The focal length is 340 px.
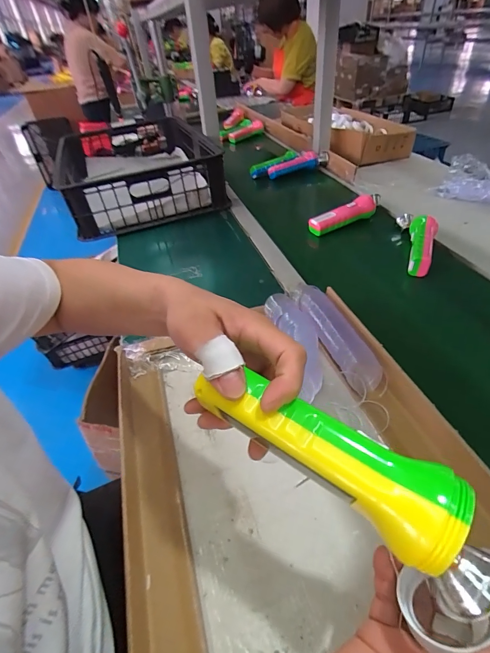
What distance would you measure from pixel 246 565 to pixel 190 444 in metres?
0.14

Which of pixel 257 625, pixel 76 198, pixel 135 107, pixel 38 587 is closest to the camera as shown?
pixel 38 587

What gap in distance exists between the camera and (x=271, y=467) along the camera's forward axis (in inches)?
15.26

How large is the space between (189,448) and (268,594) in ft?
0.55

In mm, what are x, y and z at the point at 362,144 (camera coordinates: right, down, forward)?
(372, -577, 1089)

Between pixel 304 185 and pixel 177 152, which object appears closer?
pixel 304 185

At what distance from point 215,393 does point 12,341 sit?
221 mm

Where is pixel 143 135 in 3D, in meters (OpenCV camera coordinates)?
(-0.394, -0.744, 1.336)

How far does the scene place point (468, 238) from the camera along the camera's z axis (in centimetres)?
74.8

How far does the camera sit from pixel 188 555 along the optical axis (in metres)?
0.33

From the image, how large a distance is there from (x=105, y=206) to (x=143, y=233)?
0.11 m

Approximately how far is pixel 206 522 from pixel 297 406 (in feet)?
0.75

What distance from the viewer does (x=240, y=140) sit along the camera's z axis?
1470 millimetres

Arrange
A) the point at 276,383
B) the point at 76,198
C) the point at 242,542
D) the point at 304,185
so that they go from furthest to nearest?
the point at 304,185 > the point at 76,198 > the point at 242,542 > the point at 276,383

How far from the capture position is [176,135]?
131.6 centimetres

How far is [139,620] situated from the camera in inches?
11.69

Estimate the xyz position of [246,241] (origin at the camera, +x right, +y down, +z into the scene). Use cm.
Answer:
(0.3, -19.9, 80.7)

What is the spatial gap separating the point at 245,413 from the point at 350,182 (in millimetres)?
956

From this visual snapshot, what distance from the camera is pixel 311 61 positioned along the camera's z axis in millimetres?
2122

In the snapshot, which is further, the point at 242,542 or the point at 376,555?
the point at 242,542

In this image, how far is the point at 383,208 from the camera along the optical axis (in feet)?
2.85

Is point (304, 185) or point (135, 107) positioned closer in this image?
point (304, 185)

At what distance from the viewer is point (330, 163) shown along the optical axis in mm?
1060
